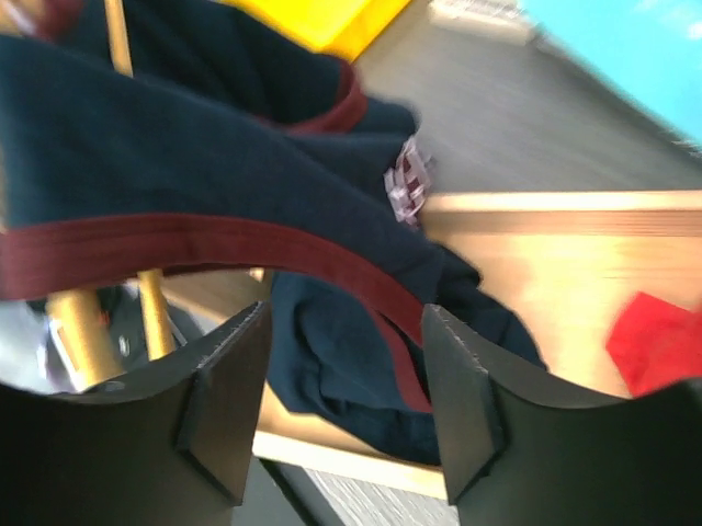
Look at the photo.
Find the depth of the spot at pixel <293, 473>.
The camera is 39.0 cm from the spot at pixel <293, 473>.

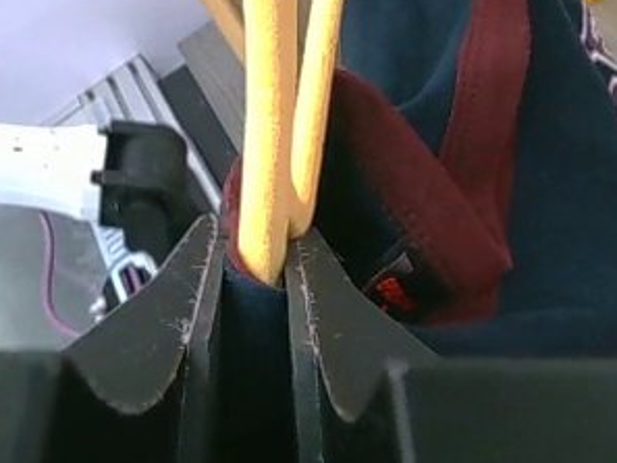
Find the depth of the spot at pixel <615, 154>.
The camera is 20.9 cm from the spot at pixel <615, 154>.

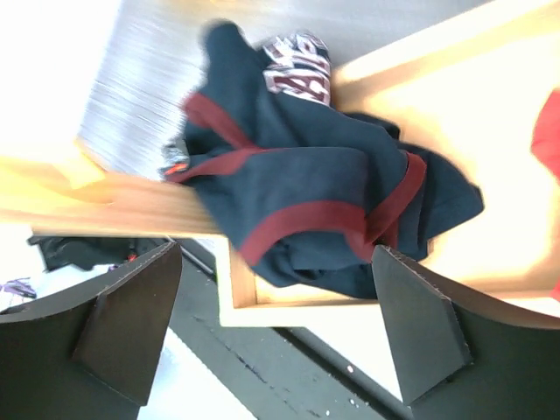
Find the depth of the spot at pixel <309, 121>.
The camera is 25.5 cm from the spot at pixel <309, 121>.

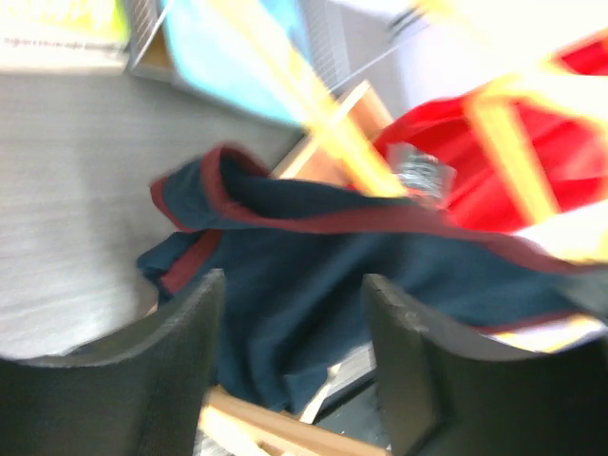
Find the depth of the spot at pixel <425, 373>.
The camera is 7.8 cm from the spot at pixel <425, 373>.

